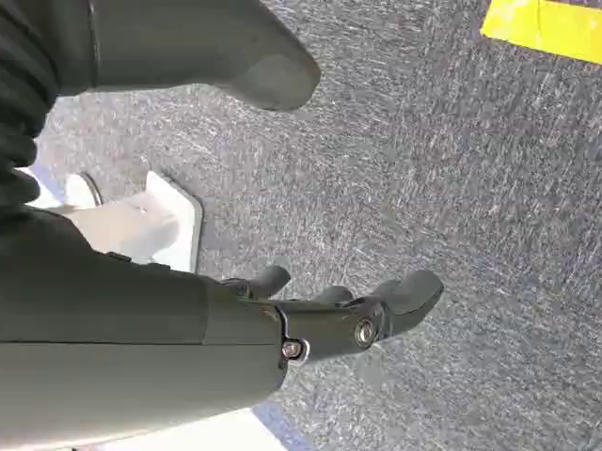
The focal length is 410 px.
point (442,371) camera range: 26.0 inches
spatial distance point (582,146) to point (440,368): 15.9 inches
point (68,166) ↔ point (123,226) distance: 29.4 inches
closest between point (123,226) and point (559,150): point (559,150)
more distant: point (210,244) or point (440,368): point (210,244)
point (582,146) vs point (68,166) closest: point (582,146)
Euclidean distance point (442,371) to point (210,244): 23.9 inches
